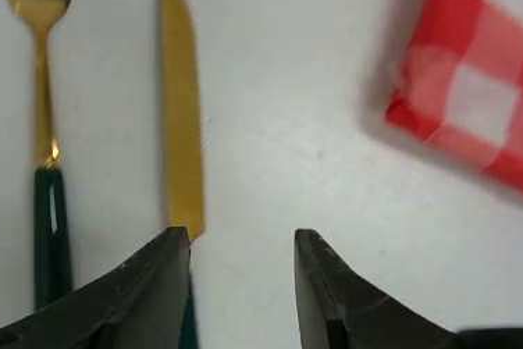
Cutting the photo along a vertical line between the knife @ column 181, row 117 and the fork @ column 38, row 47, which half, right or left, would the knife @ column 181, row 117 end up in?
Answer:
Right
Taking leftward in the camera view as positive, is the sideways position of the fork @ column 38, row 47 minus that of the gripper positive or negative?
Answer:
Positive
